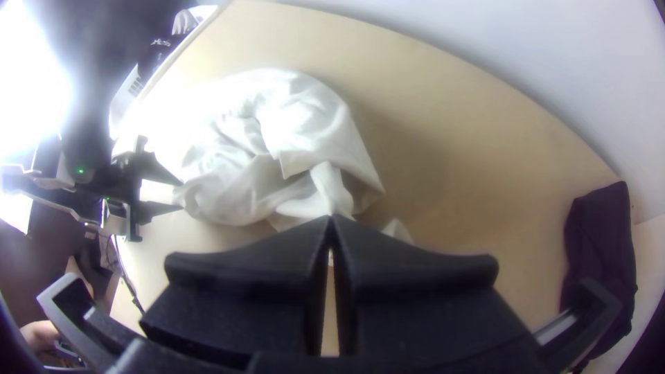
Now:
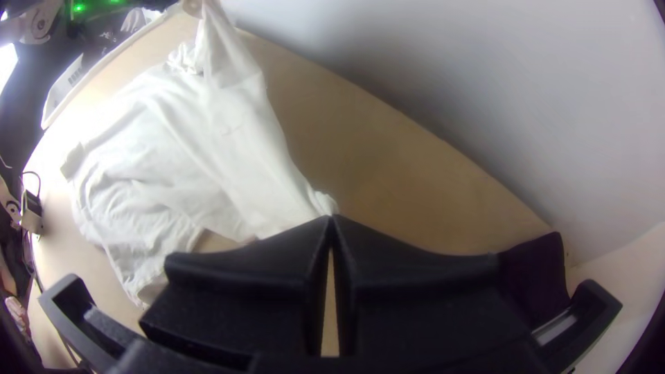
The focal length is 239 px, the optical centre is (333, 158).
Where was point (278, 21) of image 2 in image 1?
out of view
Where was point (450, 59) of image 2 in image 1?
[511, 11]
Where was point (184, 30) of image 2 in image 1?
[244, 18]
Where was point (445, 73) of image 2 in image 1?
[508, 24]
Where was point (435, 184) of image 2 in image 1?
[516, 131]
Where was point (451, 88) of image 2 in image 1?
[516, 38]
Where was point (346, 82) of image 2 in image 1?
[420, 41]
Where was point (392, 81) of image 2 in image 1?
[460, 36]
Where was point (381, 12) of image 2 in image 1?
out of view
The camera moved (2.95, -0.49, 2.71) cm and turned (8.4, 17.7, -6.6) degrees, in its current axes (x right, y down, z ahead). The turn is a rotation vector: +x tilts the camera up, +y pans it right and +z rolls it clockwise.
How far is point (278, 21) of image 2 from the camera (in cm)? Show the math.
Same point in image 1: out of view, so can't triangulate
Depth ≈ 53.0 cm
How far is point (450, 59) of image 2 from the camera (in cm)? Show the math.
Same point in image 1: (511, 11)
Lens distortion: too large to triangulate
Depth ≈ 35.7 cm
